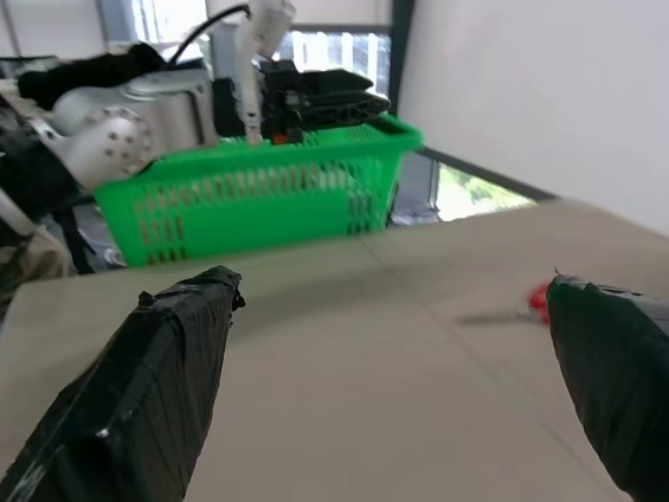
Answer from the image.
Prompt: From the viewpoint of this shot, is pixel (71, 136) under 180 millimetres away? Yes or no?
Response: No.

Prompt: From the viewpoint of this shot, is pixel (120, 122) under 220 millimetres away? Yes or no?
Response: No.

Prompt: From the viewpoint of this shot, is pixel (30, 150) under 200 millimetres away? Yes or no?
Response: No.

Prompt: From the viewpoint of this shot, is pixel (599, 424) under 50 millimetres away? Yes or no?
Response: No.

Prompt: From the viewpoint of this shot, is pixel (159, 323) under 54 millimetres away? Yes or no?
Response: No.

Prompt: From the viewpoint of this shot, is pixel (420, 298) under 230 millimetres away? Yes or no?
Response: No.

